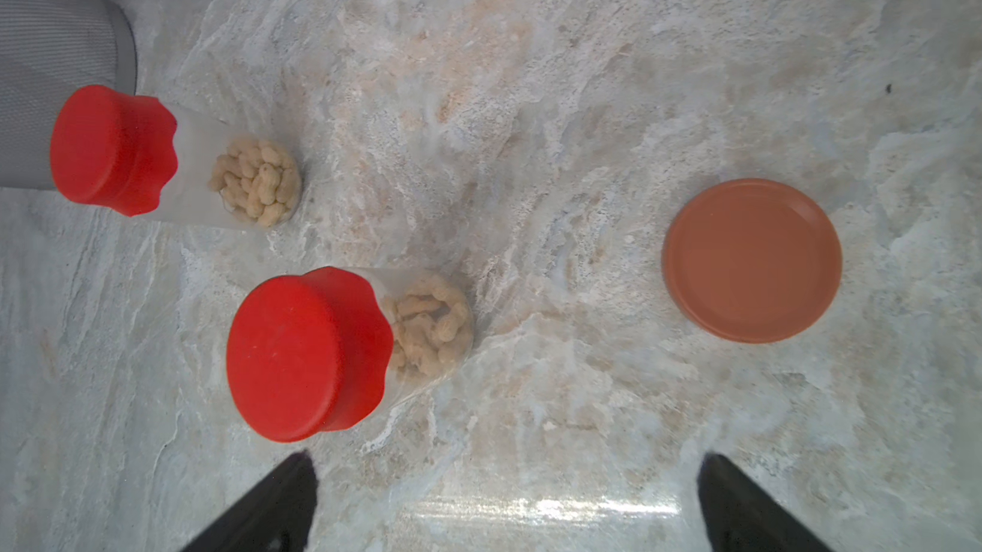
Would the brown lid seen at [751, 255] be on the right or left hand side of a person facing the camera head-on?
Left
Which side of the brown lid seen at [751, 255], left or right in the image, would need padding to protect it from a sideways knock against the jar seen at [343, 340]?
Left
